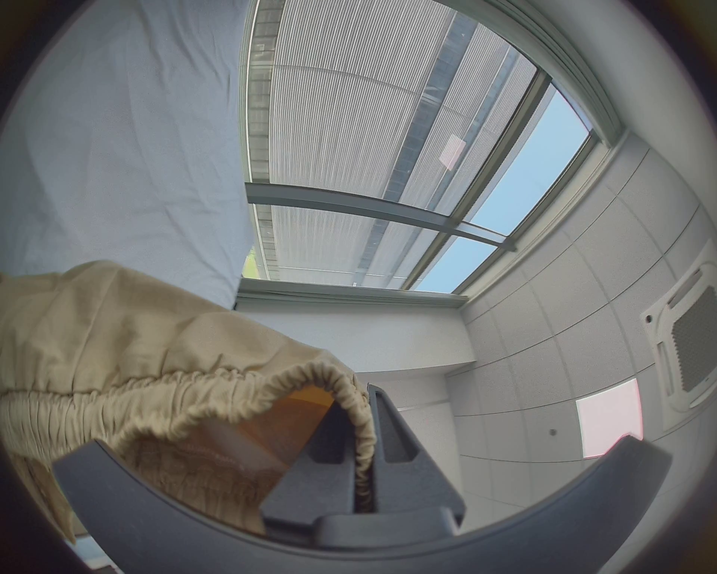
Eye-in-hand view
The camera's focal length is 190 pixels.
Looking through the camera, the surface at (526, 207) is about 5 feet away.
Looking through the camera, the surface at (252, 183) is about 4 feet away.
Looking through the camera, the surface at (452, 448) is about 7 feet away.
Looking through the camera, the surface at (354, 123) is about 3 feet away.
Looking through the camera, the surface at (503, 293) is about 6 feet away.
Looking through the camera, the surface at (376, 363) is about 6 feet away.
